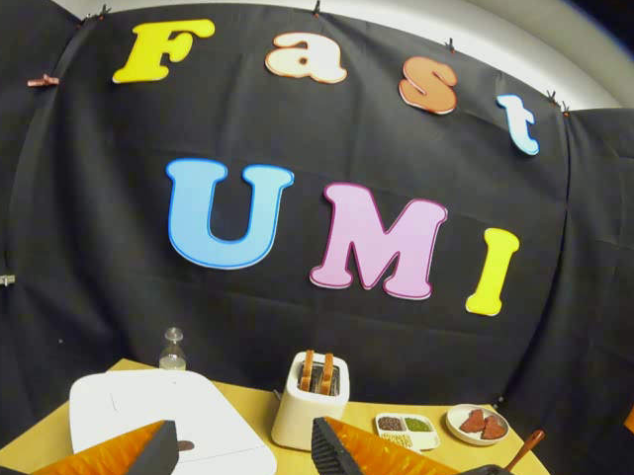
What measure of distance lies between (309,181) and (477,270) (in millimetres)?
561

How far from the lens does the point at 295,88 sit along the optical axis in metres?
0.798

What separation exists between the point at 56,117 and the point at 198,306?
80.8 cm

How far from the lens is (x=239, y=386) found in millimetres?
710

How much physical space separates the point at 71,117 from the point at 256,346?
0.939 metres

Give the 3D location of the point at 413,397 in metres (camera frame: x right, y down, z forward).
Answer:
(0.320, 0.519, 0.810)

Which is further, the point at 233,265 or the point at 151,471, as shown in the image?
the point at 233,265

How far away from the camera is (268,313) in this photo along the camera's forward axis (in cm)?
77.5

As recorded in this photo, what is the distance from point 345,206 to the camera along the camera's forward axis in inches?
32.05

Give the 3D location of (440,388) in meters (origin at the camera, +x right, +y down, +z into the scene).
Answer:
(0.413, 0.498, 0.828)

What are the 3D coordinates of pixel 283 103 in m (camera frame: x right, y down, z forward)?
(-0.070, -0.420, 0.796)

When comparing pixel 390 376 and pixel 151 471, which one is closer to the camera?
pixel 151 471

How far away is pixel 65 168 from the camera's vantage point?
674 millimetres

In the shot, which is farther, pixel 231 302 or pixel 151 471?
pixel 231 302

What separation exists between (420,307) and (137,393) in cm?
73.0

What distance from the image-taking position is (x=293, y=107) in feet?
2.622

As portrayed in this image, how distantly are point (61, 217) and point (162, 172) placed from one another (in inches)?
13.30

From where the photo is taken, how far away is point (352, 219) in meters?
0.815

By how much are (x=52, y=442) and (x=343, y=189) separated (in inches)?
35.91

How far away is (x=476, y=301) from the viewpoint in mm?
853

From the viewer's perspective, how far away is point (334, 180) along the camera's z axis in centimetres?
81.6
